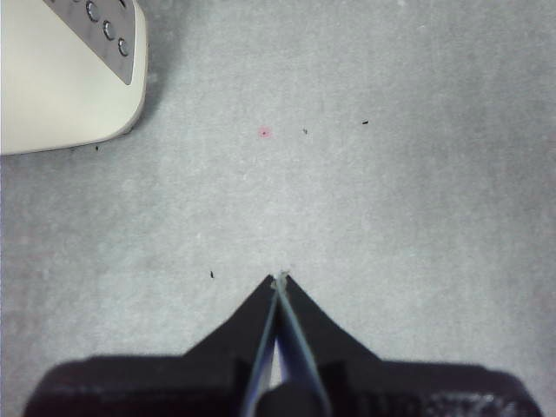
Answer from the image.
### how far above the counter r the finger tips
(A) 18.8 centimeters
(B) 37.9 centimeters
A

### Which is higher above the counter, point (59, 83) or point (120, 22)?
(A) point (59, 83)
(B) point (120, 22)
A

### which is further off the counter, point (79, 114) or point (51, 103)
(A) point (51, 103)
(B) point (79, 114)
A

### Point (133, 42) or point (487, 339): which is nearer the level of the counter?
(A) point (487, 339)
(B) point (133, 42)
A

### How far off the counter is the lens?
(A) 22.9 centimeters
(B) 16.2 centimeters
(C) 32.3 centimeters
C

